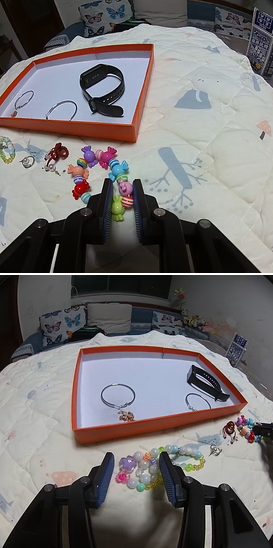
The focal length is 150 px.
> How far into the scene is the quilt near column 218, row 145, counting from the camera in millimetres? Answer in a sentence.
From the viewpoint of this photo, the quilt near column 218, row 145 is 135 millimetres away.
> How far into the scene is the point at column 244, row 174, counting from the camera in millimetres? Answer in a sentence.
From the viewpoint of this photo, the point at column 244, row 174 is 114 millimetres away.
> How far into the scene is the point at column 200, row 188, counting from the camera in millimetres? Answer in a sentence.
From the viewpoint of this photo, the point at column 200, row 188 is 115 millimetres away.
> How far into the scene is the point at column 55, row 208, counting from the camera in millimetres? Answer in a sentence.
From the viewpoint of this photo, the point at column 55, row 208 is 116 millimetres away.
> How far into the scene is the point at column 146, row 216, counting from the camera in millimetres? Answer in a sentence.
From the viewpoint of this photo, the point at column 146, row 216 is 75 millimetres away.
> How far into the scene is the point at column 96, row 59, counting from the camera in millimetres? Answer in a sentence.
From the viewpoint of this photo, the point at column 96, row 59 is 268 millimetres away.
